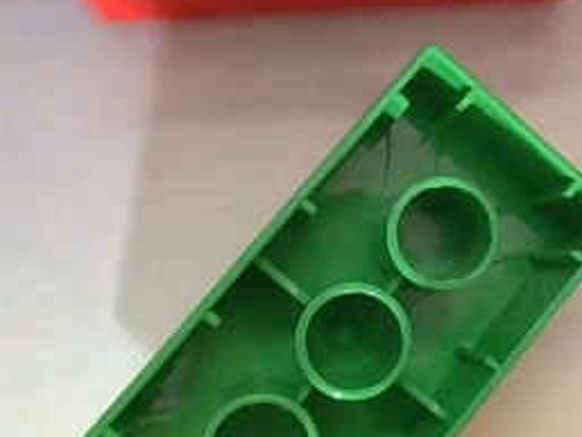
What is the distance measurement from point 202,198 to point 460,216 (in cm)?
3.5

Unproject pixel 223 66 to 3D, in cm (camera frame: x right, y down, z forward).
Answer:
(-0.9, -2.0, 12.3)

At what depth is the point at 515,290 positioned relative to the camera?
10.7 centimetres

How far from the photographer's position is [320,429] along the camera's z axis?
10.5 centimetres

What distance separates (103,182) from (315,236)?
0.03 m

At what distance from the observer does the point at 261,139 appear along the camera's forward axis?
122mm

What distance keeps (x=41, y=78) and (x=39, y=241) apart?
2.1 cm

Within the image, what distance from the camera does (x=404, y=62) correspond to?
4.86 inches

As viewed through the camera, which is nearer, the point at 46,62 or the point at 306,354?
the point at 306,354

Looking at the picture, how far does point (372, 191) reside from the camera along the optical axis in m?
0.11

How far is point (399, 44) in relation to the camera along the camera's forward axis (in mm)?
124

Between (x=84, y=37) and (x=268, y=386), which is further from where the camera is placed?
(x=84, y=37)

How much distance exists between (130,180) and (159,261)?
0.037 feet

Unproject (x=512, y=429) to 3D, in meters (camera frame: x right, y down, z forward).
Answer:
(0.031, 0.029, 0.120)

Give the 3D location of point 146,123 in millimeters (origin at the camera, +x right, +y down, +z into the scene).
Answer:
(-19, -12, 122)

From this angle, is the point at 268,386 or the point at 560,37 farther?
the point at 560,37

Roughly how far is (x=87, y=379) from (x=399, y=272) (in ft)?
0.15

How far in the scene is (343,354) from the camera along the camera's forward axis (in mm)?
106

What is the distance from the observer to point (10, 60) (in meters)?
0.12

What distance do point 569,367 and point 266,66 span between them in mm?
59

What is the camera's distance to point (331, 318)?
10.6 centimetres
